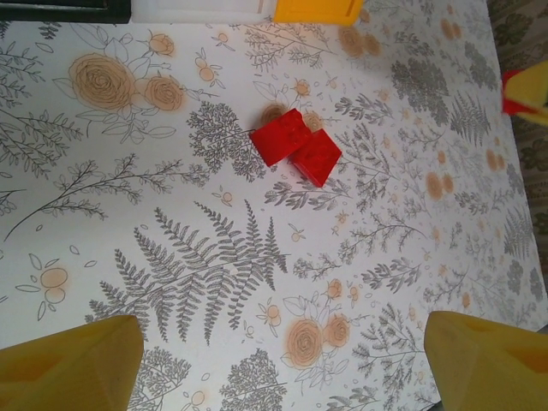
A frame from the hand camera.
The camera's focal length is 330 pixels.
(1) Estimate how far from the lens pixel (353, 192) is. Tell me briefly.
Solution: Depth: 35.3 centimetres.
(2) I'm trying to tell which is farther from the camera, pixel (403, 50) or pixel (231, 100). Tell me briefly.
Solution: Pixel (403, 50).
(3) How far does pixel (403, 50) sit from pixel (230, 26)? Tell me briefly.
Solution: Around 28.6 centimetres, point to point.
